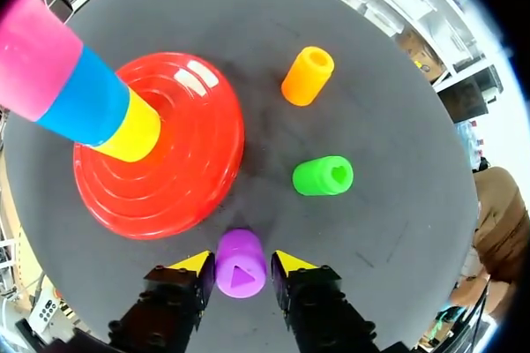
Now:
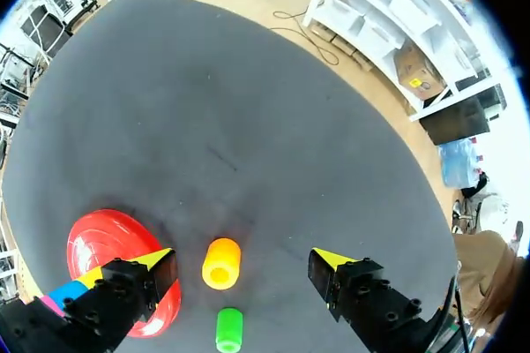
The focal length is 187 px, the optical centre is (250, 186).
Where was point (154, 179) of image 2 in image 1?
[224, 35]
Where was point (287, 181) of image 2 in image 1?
[340, 51]
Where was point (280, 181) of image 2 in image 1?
[335, 49]
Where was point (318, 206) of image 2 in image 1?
[367, 73]
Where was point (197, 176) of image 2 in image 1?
[267, 35]
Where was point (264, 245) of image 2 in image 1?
[333, 90]
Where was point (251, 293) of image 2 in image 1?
[330, 140]
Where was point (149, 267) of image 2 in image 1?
on the gripper
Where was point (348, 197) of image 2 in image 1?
[386, 76]
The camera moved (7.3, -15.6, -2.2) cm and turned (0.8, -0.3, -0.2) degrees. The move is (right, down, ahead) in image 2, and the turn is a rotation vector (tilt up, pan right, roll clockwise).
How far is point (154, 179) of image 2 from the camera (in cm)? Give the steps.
In image 1: (224, 35)
Lens distortion: too large to triangulate
Depth by eye: about 17.8 cm
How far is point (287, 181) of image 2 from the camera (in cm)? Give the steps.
In image 1: (340, 51)
Lens distortion: too large to triangulate
Depth by eye: about 18.6 cm
